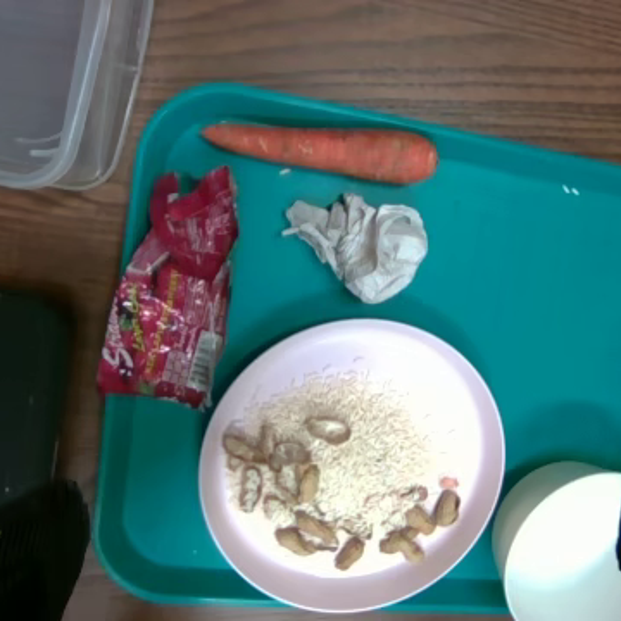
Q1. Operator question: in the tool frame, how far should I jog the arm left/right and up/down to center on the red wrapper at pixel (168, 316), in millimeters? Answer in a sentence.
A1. Move the gripper 100 mm to the left and 63 mm down.

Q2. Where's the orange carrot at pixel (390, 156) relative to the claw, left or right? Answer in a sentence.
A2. In the photo, the orange carrot at pixel (390, 156) is found to the right of the gripper.

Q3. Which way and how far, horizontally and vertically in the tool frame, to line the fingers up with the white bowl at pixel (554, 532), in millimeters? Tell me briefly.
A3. Shift 139 mm to the right and 236 mm down.

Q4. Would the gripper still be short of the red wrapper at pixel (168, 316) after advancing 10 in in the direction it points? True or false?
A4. false

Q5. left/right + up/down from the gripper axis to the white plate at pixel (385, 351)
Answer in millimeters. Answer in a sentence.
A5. The gripper should go 19 mm to the right and 99 mm down.

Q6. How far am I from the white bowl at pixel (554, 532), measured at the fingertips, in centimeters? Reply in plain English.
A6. Straight-line range from the fingertips to the white bowl at pixel (554, 532): 34.5 cm.

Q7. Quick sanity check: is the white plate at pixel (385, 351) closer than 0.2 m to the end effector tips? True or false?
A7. false

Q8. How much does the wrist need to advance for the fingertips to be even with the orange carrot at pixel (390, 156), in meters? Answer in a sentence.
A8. To be level with the orange carrot at pixel (390, 156), the gripper must still advance 0.241 m.

